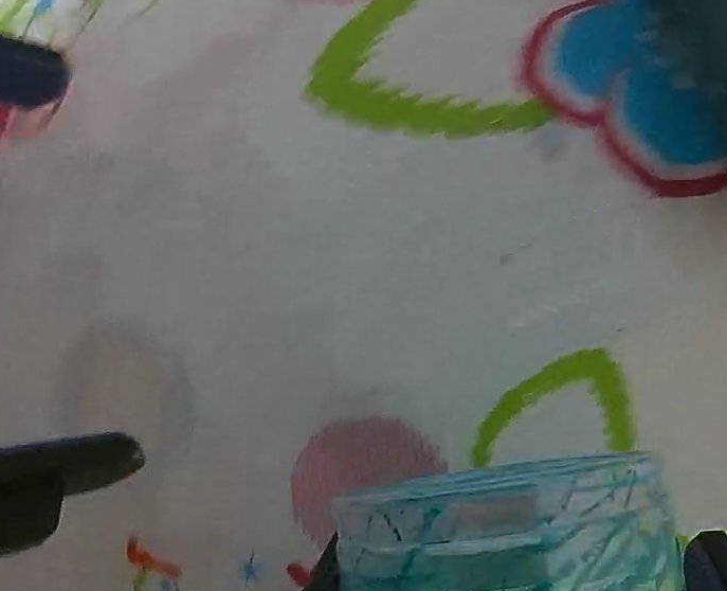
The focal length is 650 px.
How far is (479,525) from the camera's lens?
73 millimetres

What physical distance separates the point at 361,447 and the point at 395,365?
20 millimetres

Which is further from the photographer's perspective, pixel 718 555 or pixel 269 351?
pixel 269 351

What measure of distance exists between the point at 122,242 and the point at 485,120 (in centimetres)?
10.0

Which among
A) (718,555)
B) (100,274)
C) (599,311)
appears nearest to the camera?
(718,555)

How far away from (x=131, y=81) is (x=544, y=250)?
12.9cm

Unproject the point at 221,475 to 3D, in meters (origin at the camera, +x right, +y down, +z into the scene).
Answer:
(-0.036, 0.042, 0.154)

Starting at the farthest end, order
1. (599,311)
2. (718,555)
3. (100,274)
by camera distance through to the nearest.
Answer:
(100,274)
(599,311)
(718,555)

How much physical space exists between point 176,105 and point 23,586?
142 mm

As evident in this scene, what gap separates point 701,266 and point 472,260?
5.5cm

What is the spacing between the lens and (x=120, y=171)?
174 mm

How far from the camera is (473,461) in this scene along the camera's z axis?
0.143 metres

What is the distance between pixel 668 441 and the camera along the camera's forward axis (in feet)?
0.444

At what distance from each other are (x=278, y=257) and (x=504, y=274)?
0.180 feet

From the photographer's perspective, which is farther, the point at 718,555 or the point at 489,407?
the point at 489,407

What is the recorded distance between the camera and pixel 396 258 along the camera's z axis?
15.4 centimetres

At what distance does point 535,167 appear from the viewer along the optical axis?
5.97 inches

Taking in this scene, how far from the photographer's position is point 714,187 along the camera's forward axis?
143mm

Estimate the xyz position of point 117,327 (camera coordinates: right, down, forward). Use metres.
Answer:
(-0.066, 0.007, 0.166)

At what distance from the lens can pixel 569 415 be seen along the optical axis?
0.462 feet

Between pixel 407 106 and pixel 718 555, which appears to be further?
pixel 407 106

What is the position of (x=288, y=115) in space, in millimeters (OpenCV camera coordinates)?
(-21, -47, 166)

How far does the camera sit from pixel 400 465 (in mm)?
146
